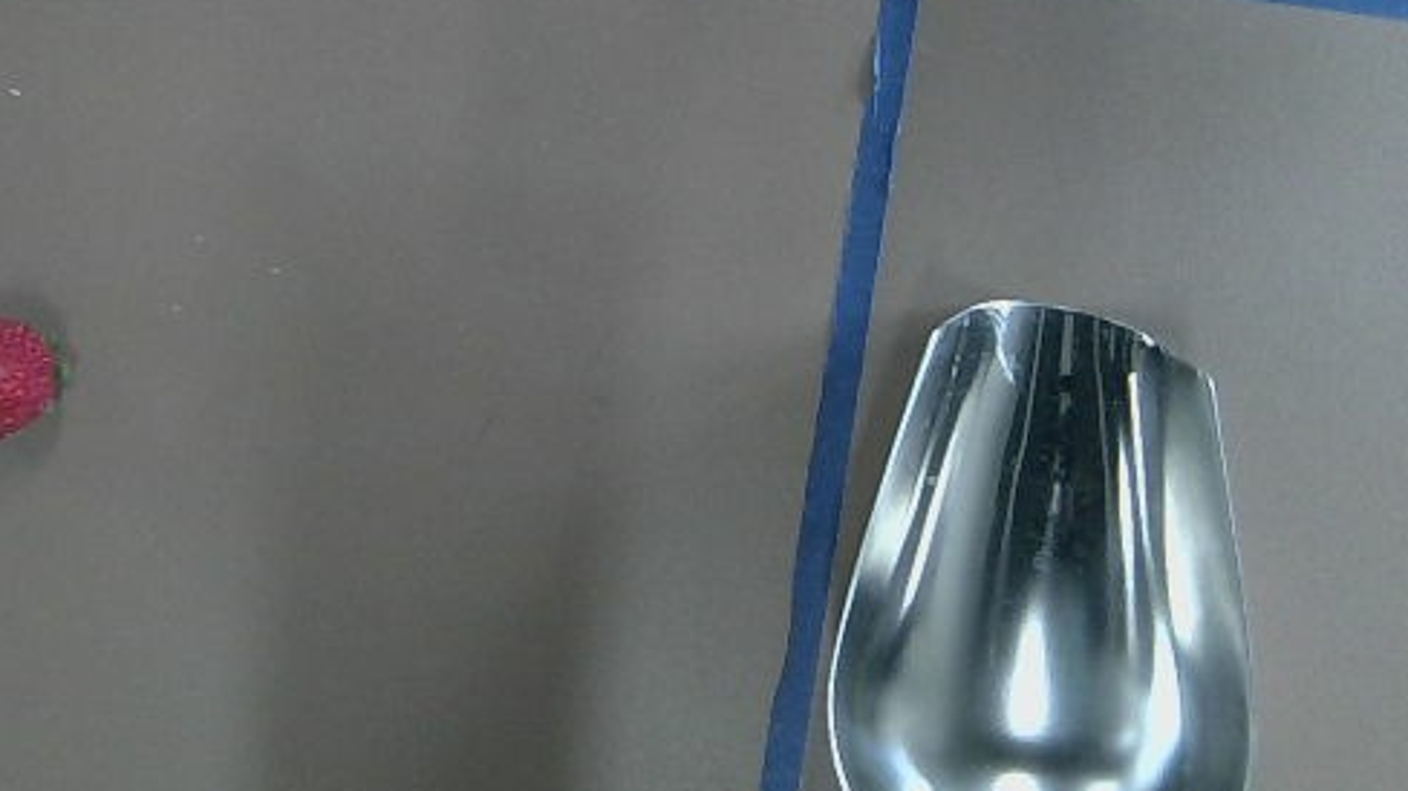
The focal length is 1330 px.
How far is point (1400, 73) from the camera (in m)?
0.347
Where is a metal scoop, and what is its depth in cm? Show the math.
Location: (1043, 665)
Edges: (843, 613), (1242, 613)
Span in pixels = 1242 − 843 = 399 px
True span ≈ 9.7 cm
Distance = focal length × true span ÷ span in pixels = 1330 × 9.7 ÷ 399 = 32.3 cm
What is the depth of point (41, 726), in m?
0.364
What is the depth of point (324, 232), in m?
0.367
